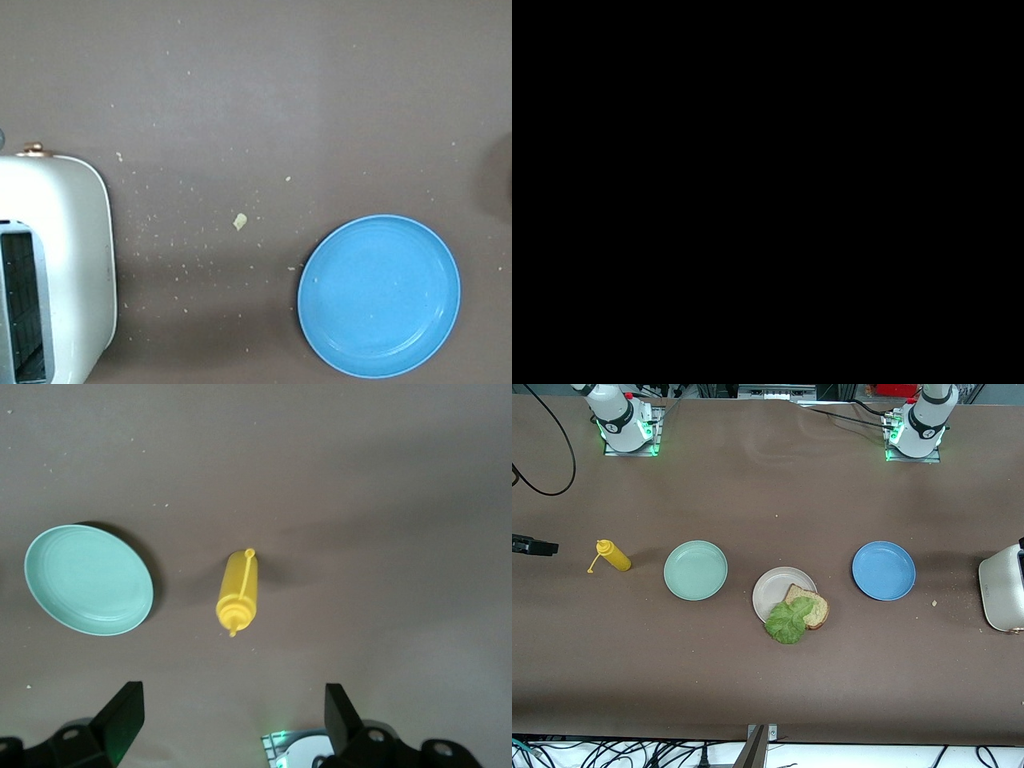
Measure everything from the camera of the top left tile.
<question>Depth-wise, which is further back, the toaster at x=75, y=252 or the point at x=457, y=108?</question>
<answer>the point at x=457, y=108</answer>
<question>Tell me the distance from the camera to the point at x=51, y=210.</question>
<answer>about 37.2cm</answer>
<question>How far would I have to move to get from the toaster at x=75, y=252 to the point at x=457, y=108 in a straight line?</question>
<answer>about 46.0cm</answer>
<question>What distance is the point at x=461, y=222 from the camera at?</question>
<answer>about 58.0cm</answer>
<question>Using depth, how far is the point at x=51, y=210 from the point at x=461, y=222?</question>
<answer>about 46.7cm</answer>
